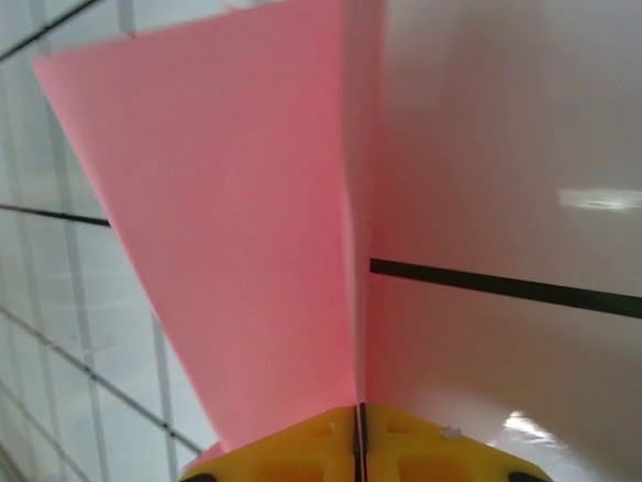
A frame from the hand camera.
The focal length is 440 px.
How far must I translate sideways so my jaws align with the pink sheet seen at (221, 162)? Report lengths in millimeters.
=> 37 to the left
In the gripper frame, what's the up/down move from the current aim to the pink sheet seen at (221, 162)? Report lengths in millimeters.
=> 46 up
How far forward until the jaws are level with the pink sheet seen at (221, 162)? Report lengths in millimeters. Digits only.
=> 49
